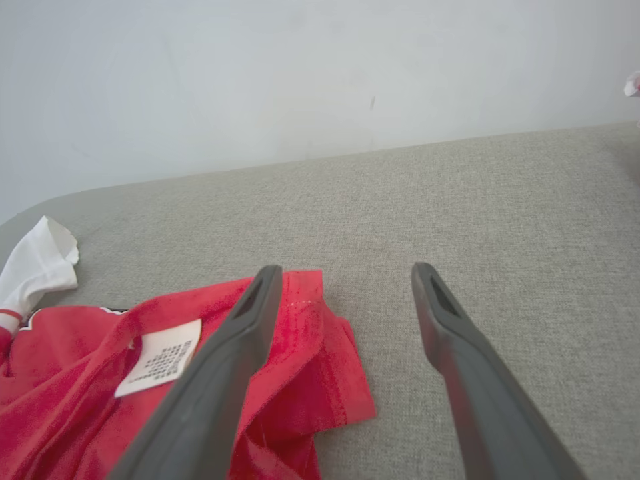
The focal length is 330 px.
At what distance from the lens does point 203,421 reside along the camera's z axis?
0.204ft

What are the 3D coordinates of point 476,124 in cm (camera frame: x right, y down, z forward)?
(21.0, -15.6, 42.6)

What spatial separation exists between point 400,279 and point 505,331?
0.208 ft

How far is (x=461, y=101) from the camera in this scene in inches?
16.35

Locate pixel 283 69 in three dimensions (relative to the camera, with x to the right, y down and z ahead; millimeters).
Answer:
(-47, -230, 464)

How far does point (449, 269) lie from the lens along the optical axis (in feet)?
0.586

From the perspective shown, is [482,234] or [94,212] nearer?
[482,234]

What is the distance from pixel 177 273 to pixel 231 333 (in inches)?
8.02

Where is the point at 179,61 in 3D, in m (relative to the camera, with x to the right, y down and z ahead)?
(-0.198, -0.254, 0.502)

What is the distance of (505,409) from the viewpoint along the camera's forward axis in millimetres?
57

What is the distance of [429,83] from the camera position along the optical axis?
1.364ft

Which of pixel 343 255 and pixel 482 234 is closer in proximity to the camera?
pixel 482 234

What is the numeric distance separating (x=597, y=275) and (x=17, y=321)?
364mm

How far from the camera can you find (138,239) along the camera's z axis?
33.7 centimetres

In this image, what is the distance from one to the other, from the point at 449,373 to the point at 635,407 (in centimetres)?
9.5

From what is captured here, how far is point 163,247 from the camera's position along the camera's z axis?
306mm

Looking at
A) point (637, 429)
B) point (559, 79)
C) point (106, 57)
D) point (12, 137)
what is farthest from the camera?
point (12, 137)

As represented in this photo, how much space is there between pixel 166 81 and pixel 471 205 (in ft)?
1.646

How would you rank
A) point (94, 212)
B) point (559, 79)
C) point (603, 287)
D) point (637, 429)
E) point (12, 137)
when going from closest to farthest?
point (637, 429) → point (603, 287) → point (559, 79) → point (94, 212) → point (12, 137)

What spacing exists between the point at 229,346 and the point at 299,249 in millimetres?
163

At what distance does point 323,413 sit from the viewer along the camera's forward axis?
136mm

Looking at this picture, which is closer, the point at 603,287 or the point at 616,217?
the point at 603,287

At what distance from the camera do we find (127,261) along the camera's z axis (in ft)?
1.009
